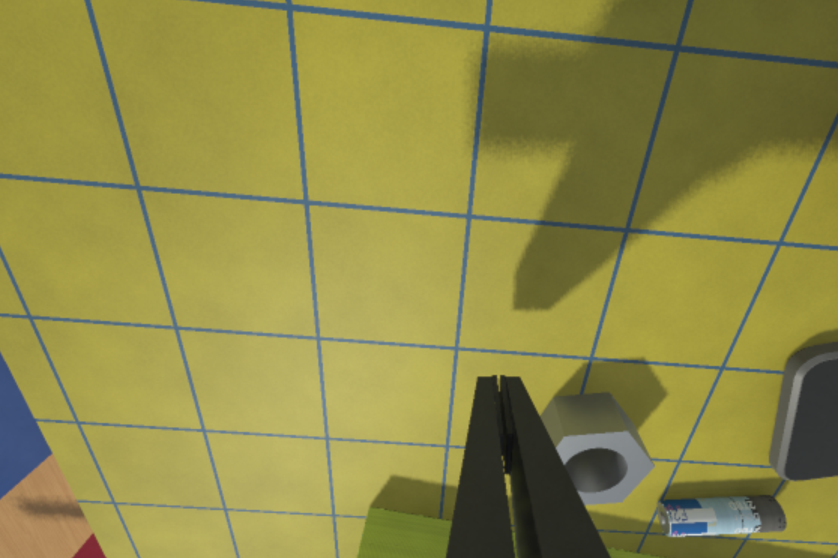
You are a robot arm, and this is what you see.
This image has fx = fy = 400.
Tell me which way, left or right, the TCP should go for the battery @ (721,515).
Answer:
right
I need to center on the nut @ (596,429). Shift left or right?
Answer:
right
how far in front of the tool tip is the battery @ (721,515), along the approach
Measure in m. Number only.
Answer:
0.015
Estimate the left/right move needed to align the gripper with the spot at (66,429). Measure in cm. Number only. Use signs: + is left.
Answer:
17.8
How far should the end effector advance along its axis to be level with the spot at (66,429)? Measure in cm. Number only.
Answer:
2.7
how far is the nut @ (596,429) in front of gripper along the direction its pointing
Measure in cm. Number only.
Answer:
0.7
